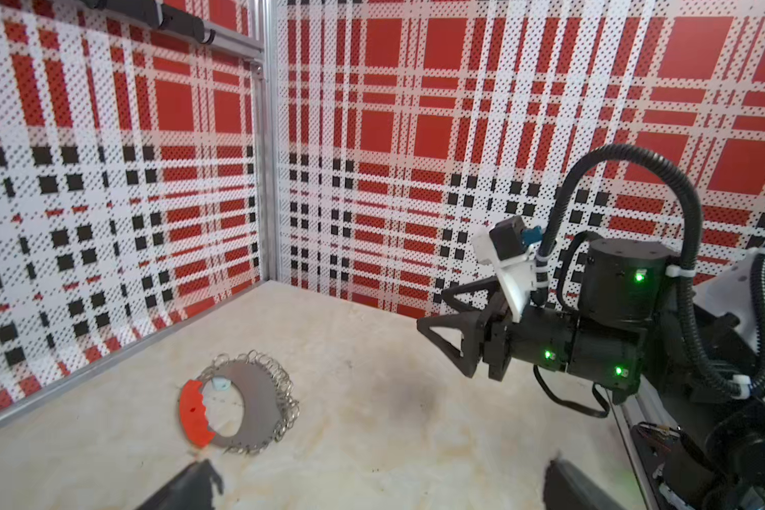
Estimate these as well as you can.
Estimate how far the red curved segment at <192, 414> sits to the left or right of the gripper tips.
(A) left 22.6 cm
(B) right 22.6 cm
(A) left 22.6 cm
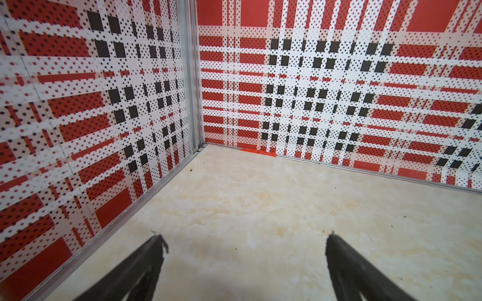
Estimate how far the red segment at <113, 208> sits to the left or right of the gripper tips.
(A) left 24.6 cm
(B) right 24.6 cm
(A) left 24.6 cm
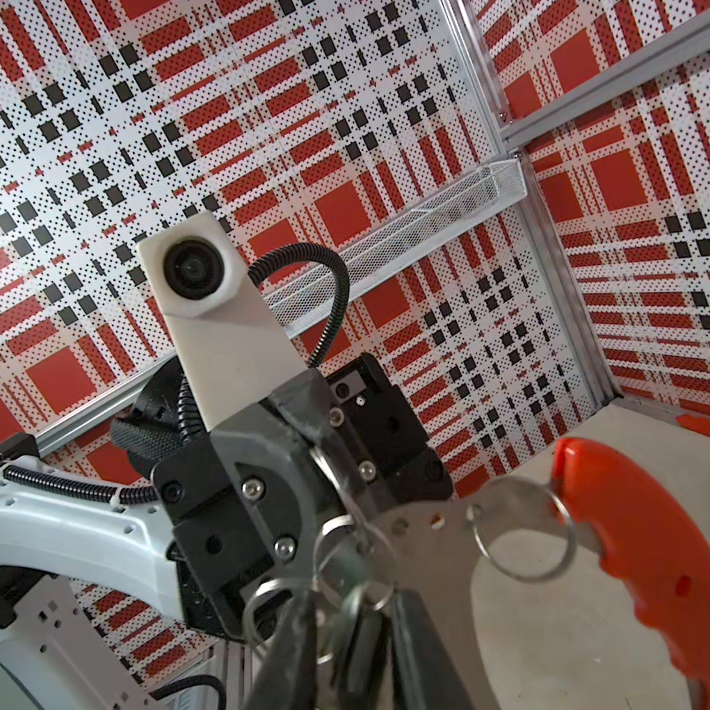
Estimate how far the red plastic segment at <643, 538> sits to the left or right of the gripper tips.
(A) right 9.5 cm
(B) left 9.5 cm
(A) right 9.5 cm
